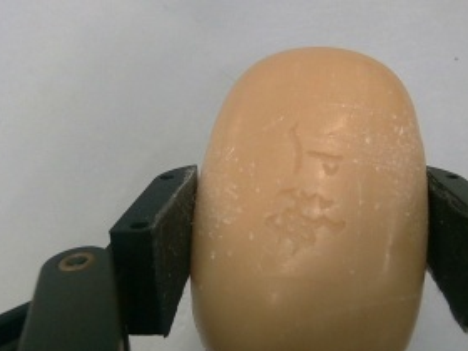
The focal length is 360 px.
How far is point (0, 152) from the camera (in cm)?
16.3
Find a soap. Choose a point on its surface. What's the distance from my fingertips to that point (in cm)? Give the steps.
Where the fingertips would meet: pixel (298, 185), depth ≈ 10.8 cm
Soap: pixel (310, 234), depth ≈ 7.4 cm
Forward = object depth - fingertip depth = 7.4 - 10.8 = -3.4 cm
Right of the fingertips ≈ 0.1 cm
Down from the fingertips ≈ 1.2 cm
Distance = √(forward² + right² + down²) = √((-3.4)² + 0.1² + 1.2²) = 3.6 cm
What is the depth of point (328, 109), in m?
0.082
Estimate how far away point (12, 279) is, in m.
0.153
